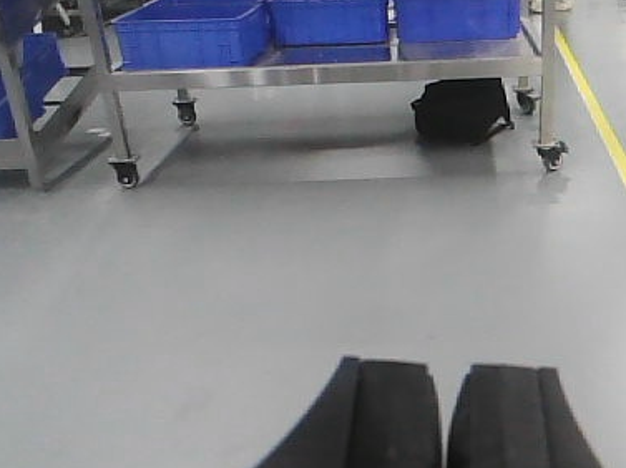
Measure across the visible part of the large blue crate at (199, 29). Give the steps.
True span ≈ 48.4 cm
Edge pixels: (119, 33), (269, 27)
Span in pixels = √((269 - 119)² + (33 - 27)²) = 150 px
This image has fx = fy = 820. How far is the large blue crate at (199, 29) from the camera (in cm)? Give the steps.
Depth = focal length · true span / span in pixels = 820 · 48.4 / 150 = 264.6 cm
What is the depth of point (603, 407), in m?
1.595
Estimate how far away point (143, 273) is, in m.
2.111
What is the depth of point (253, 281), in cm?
206.4
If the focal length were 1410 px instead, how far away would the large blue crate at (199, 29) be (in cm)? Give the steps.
Depth = focal length · true span / span in pixels = 1410 · 48.4 / 150 = 455.0 cm
